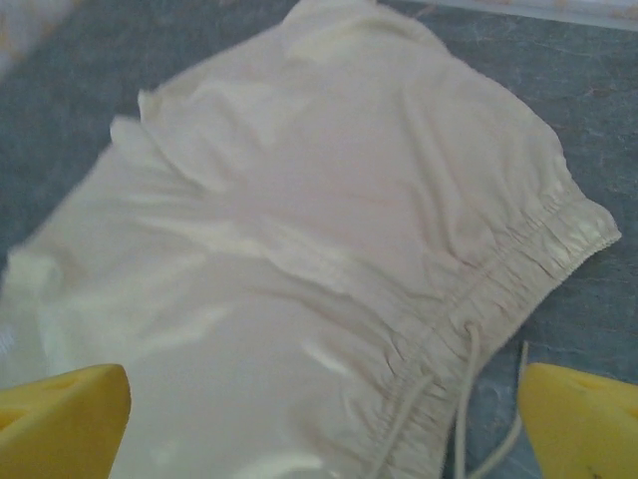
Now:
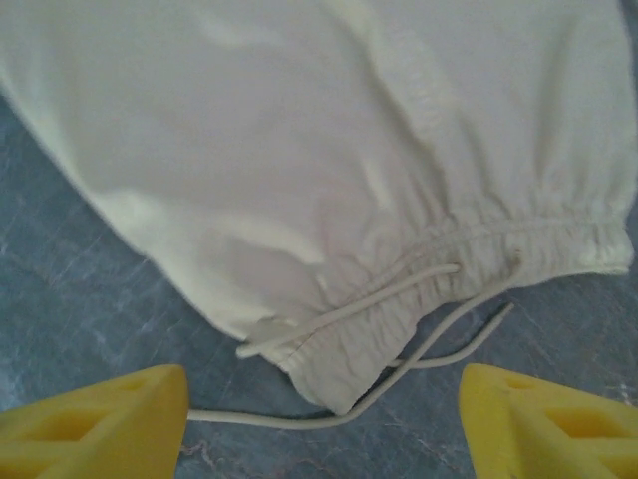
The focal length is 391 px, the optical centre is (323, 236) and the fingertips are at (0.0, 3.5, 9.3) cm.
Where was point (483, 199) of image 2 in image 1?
[411, 302]
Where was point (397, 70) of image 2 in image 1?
[292, 258]
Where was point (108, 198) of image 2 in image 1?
out of view
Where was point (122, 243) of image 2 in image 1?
out of view
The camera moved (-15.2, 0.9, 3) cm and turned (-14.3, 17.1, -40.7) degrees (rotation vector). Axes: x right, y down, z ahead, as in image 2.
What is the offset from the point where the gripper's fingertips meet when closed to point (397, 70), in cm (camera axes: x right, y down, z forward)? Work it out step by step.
In image 1: (292, 258)
Lens distortion: small
Without the rotation = (292, 258) rotated by (14.3, -17.1, 40.7) degrees = (203, 94)
Disparity in x = 203 − 397 = -194 px
Pixels from centre = 203 − 323 = -120 px
Depth = (focal length × move right − pixels from centre × move ahead) ÷ disparity = (391 × (-15.2) − (-120) × 3) ÷ (-194) = (-5943.2 − (-360)) ÷ (-194) = -5583.2 ÷ (-194) = 28.8 cm
Right of the camera = (x − centre x) × depth ÷ focal length = (397 − 323) × 28.8 ÷ 391 = 5.5 cm
Down from the camera = (y − centre y) × depth ÷ focal length = (70 − 236) × 28.8 ÷ 391 = -12.2 cm
Offset = (right, down, depth) − fingertips = (5.5, -12.2, 28.8) − (0.0, 3.5, 9.3) = (5.5, -15.7, 19.5) cm
Between the fingers? no
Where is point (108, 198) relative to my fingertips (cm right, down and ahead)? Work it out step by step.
In image 1: out of view, so can't triangulate
Depth by eye ≈ 20.8 cm
Right of the camera ≈ -11.6 cm
Down from the camera ≈ -2.0 cm
Offset = (right, down, depth) − fingertips = (-11.6, -2.0, 20.8) − (0.0, 3.5, 9.3) = (-11.6, -5.5, 11.5) cm
Between the fingers? no
